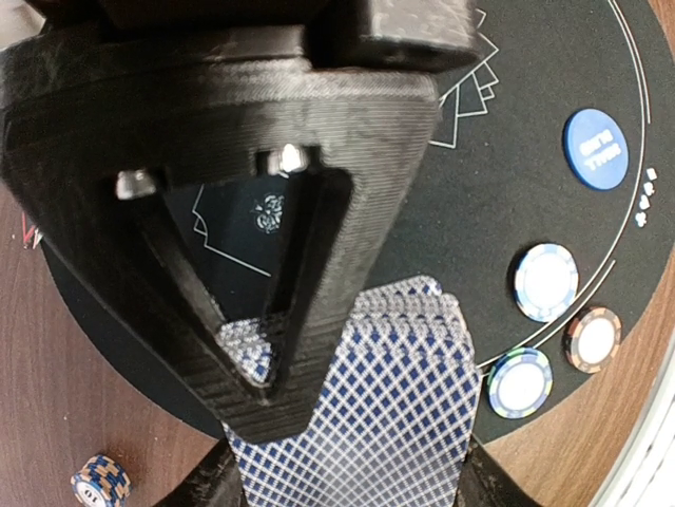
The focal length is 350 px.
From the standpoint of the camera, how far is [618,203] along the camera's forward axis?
170mm

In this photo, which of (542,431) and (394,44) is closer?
(394,44)

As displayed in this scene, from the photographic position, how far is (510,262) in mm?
176

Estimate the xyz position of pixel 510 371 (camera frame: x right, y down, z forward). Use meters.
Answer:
(0.090, 0.058, 0.175)

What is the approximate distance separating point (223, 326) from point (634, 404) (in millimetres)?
269

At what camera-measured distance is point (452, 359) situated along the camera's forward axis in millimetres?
71

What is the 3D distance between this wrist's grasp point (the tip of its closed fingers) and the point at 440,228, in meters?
0.118

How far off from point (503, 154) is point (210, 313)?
0.536ft

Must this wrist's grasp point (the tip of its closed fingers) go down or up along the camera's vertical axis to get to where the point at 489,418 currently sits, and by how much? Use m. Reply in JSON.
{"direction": "down", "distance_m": 0.037}

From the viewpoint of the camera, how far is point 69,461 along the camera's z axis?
20.2 centimetres

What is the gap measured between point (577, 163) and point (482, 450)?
0.169 meters

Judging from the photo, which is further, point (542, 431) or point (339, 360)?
point (542, 431)

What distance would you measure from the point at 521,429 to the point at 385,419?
0.541 ft

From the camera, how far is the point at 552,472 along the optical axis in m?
0.188

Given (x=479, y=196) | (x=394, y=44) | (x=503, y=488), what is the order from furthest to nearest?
(x=479, y=196), (x=503, y=488), (x=394, y=44)

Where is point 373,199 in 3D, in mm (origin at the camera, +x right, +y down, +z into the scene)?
(4, -10, 55)

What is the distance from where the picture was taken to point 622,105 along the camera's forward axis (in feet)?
0.540

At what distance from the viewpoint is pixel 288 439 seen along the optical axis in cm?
7.5

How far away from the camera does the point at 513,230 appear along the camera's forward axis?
0.572 ft

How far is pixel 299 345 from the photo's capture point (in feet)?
0.213

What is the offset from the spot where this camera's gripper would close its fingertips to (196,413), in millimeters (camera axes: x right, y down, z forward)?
(-92, 37, 96)

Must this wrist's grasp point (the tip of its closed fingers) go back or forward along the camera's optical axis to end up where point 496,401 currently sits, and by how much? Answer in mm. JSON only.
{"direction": "forward", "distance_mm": 84}

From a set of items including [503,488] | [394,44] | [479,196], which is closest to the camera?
[394,44]

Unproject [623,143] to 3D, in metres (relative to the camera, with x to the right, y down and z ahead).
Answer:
(0.169, -0.074, 0.164)

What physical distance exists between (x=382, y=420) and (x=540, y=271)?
0.139m

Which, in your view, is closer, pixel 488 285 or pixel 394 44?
pixel 394 44

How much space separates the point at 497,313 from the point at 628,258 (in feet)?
0.321
